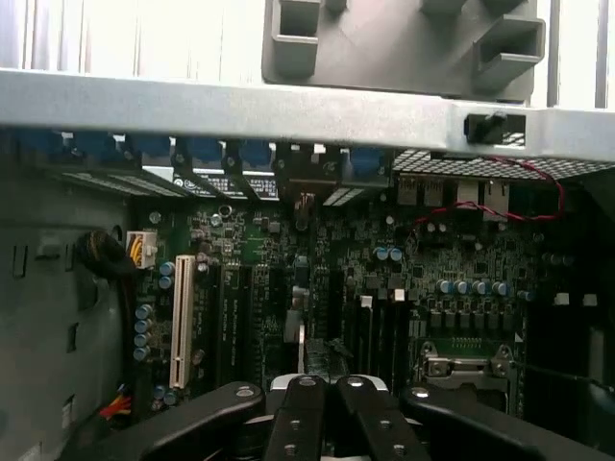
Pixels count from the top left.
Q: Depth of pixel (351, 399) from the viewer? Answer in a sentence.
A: Pixel (351, 399) has a depth from the camera of 9.9 cm.
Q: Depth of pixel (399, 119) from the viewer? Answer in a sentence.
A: Pixel (399, 119) has a depth from the camera of 11.4 cm.
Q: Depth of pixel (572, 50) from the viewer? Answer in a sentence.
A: Pixel (572, 50) has a depth from the camera of 29.5 cm.
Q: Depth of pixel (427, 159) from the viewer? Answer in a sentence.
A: Pixel (427, 159) has a depth from the camera of 19.6 cm.
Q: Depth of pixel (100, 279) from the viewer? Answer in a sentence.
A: Pixel (100, 279) has a depth from the camera of 21.2 cm.
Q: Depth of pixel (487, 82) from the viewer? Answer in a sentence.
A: Pixel (487, 82) has a depth from the camera of 27.9 cm.
